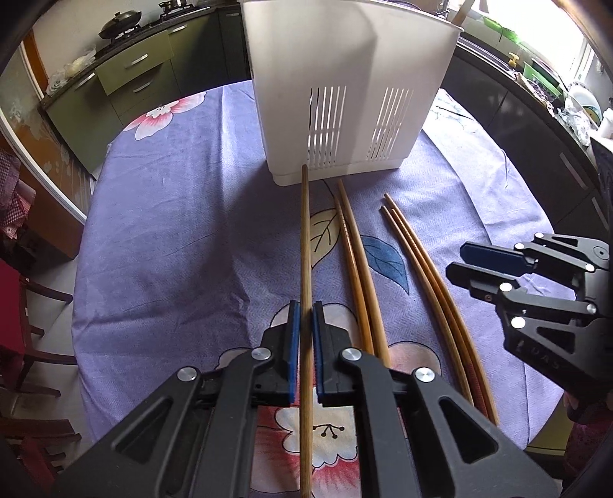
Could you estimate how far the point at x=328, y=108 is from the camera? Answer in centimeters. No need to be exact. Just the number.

13

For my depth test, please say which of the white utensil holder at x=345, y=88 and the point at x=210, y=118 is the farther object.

point at x=210, y=118

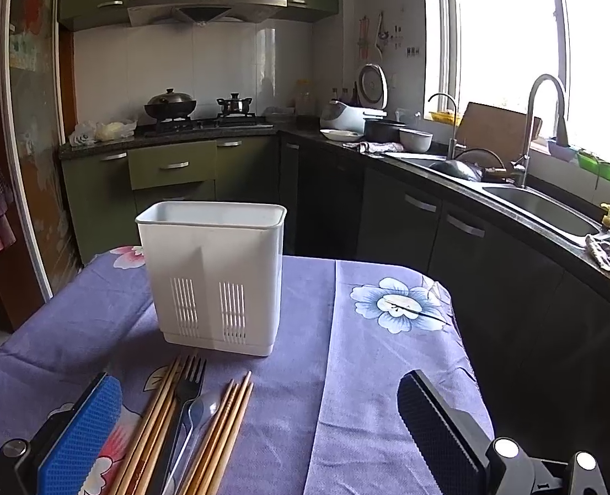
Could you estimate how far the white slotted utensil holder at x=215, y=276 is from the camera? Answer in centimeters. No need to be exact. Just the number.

32

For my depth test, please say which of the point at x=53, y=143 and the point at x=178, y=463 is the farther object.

point at x=53, y=143

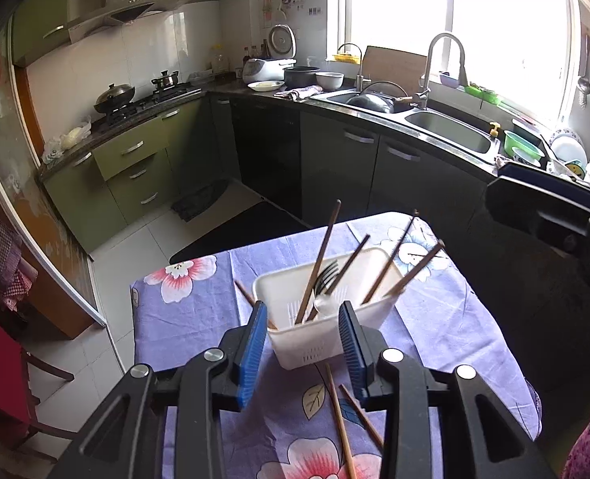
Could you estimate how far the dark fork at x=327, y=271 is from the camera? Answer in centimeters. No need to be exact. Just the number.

25

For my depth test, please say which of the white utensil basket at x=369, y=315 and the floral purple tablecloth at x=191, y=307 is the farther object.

floral purple tablecloth

